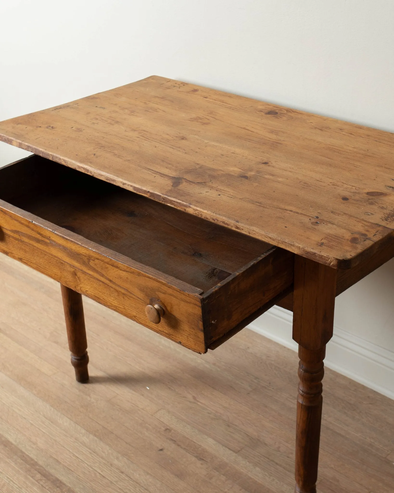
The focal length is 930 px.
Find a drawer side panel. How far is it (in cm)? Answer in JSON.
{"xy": [245, 292], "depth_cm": 170.2}
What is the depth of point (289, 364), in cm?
247.8
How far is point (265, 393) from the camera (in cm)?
236.5
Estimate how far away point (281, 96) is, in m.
2.267
